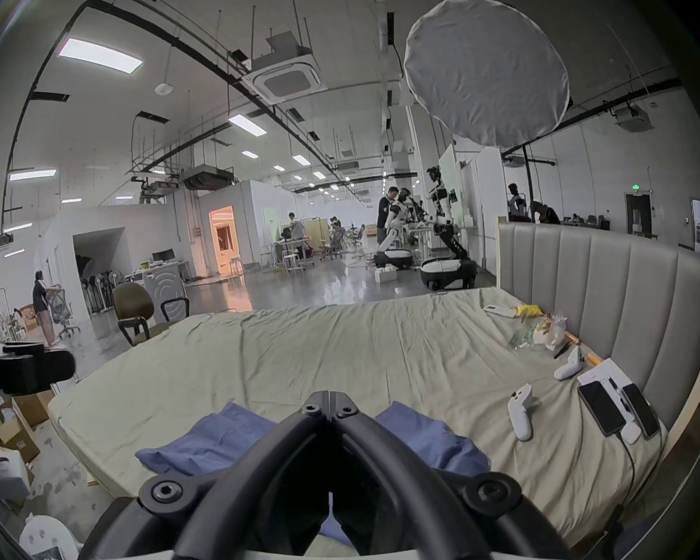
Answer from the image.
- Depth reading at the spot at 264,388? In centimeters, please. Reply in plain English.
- It's roughly 58 centimeters from the lens.
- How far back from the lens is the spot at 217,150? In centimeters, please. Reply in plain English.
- Its depth is about 645 centimeters.
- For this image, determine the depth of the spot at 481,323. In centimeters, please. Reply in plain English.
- 79 centimeters.
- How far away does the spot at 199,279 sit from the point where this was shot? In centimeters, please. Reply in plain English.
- Somewhere near 676 centimeters.
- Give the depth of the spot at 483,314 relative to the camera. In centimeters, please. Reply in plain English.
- 86 centimeters from the camera.
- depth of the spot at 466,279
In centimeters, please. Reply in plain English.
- Somewhere near 270 centimeters.
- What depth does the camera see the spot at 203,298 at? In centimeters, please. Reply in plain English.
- Around 439 centimeters.
